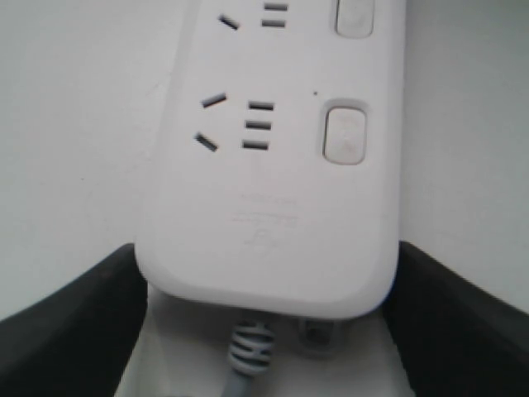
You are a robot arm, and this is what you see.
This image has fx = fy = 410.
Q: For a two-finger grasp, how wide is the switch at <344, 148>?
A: 1.1 centimeters
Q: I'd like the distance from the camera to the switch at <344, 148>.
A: 10.6 centimeters
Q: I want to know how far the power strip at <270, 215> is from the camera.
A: 10.0 centimeters
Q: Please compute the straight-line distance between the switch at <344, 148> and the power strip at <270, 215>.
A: 2.6 centimeters
